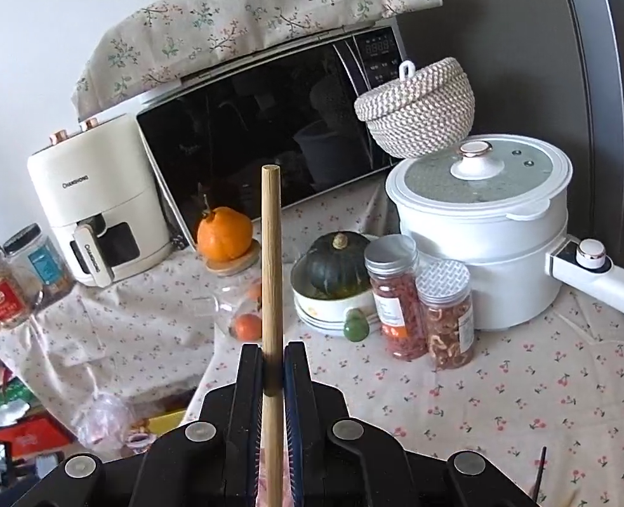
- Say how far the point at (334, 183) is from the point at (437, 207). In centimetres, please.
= 30.0
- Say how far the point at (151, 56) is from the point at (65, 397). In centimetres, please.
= 73.7
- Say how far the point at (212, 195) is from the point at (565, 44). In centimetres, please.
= 61.5
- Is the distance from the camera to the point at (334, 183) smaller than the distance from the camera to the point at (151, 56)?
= no
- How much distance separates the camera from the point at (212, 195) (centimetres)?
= 61.5
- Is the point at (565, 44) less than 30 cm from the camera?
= no
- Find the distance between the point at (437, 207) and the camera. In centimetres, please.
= 38.9
